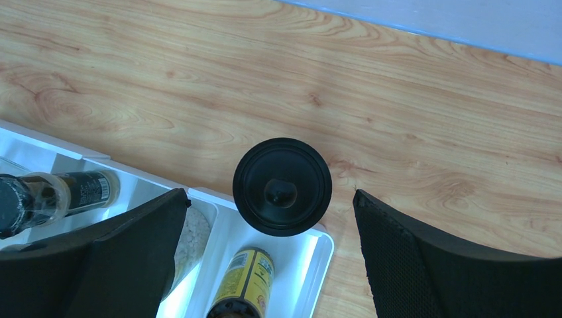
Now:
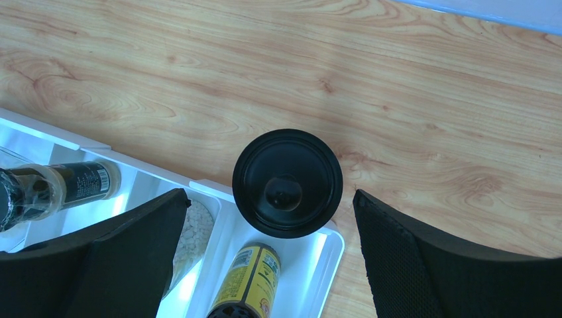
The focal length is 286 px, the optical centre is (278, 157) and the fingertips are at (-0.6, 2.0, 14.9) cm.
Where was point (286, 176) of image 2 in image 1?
[283, 179]
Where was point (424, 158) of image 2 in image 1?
[405, 165]
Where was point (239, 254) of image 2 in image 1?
[235, 257]
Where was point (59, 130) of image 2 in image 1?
[60, 141]
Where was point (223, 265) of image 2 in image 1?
[219, 268]
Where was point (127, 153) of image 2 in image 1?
[126, 162]
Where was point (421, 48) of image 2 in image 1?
[399, 65]
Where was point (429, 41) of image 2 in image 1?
[406, 60]
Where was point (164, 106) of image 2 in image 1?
[162, 118]
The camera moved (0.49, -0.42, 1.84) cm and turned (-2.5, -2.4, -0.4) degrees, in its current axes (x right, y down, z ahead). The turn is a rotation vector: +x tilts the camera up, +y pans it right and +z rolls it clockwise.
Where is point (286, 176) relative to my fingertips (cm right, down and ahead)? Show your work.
In image 1: (283, 179)
Lens distortion: small
Corrected for the turn = (283, 179) rotated by (2.5, 2.4, 0.4) degrees = (295, 167)
Parallax in x = 295 - 286 = 9 px, too small to triangulate
Estimated depth: about 15.2 cm
Right of the camera = (x - centre x) * depth / focal length = (286 - 278) * 15.2 / 286 = 0.4 cm
Down from the camera = (y - centre y) * depth / focal length = (176 - 157) * 15.2 / 286 = 1.0 cm
Offset = (right, down, depth) - fingertips = (0.4, 1.0, 15.2) - (-0.6, 2.0, 14.9) = (1.0, -1.0, 0.3) cm
Between the fingers? maybe
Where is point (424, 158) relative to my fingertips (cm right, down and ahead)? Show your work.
In image 1: (405, 165)
Lens distortion: small
Corrected for the turn = (405, 165) rotated by (2.5, 2.4, 0.4) degrees = (420, 153)
Parallax in y = 153 - 158 = -5 px, too small to triangulate
Estimated depth: about 25.7 cm
Right of the camera = (x - centre x) * depth / focal length = (424 - 278) * 25.7 / 286 = 13.1 cm
Down from the camera = (y - centre y) * depth / focal length = (158 - 157) * 25.7 / 286 = 0.1 cm
Offset = (right, down, depth) - fingertips = (13.1, 0.1, 25.7) - (-0.6, 2.0, 14.9) = (13.7, -1.9, 10.8) cm
Between the fingers? no
